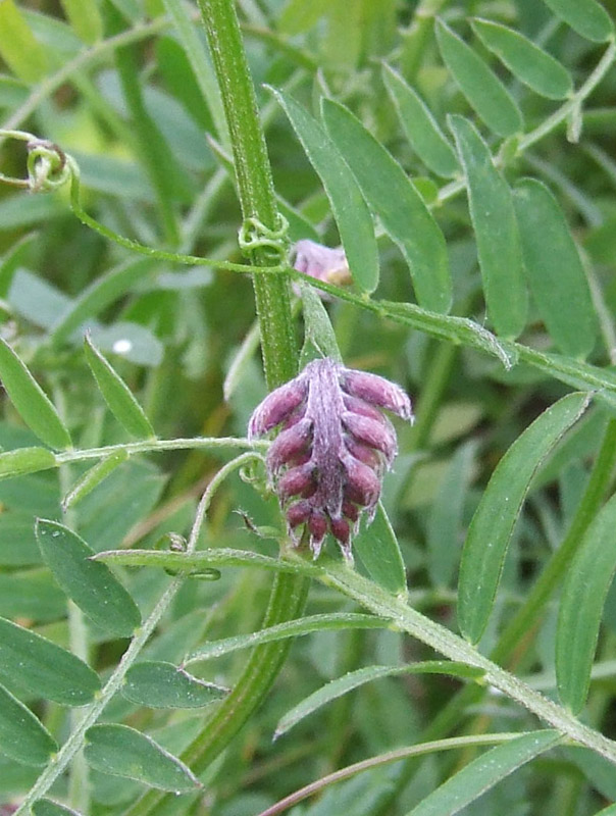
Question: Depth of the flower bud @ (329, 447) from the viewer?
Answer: Around 5.2 inches

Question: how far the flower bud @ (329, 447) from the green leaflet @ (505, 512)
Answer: Around 0.8 inches

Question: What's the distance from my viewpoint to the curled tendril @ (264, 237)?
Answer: Around 5.6 inches

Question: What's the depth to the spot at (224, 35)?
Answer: Around 5.5 inches

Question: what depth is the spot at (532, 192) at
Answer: Around 6.4 inches

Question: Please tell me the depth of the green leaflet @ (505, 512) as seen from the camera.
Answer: Around 5.7 inches

